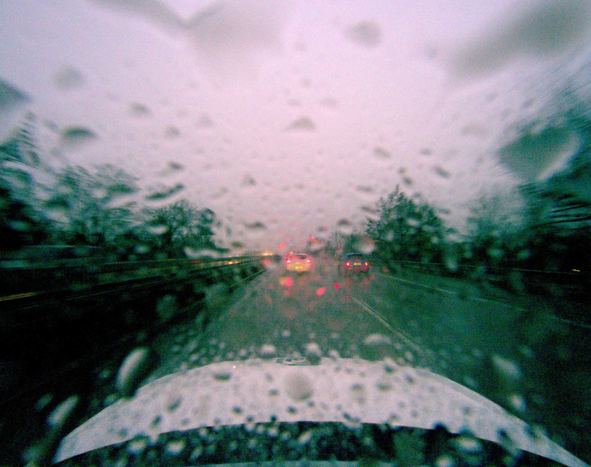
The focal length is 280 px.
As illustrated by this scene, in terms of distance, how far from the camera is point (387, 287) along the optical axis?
17036 mm

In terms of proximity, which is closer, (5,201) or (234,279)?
(234,279)

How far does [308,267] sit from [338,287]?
7.52 feet

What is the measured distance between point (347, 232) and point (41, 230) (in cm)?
2709

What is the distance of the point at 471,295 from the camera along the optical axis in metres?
9.44

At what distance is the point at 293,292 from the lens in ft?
58.9

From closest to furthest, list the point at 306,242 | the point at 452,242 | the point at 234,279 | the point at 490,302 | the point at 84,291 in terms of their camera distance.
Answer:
the point at 84,291
the point at 490,302
the point at 234,279
the point at 306,242
the point at 452,242

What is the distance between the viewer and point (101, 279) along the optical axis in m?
5.89

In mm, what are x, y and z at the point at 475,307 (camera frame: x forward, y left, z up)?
(7313, -4747, -1936)

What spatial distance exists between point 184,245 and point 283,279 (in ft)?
135

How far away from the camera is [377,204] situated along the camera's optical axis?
143 ft

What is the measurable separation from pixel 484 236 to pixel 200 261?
78.6 feet

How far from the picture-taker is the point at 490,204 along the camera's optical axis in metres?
24.5

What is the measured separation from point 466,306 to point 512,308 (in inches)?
43.7

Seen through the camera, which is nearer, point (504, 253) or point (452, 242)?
point (504, 253)

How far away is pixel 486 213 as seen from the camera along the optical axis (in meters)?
23.0

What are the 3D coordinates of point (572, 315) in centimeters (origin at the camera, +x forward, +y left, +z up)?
(641, -642, -188)

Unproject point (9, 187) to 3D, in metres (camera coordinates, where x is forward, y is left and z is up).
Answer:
(18.47, 18.73, 2.93)

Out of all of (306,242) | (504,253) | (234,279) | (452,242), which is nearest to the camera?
(234,279)

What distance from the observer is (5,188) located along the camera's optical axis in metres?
18.2

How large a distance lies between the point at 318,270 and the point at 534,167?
1239 cm

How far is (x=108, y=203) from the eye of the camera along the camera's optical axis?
2898cm
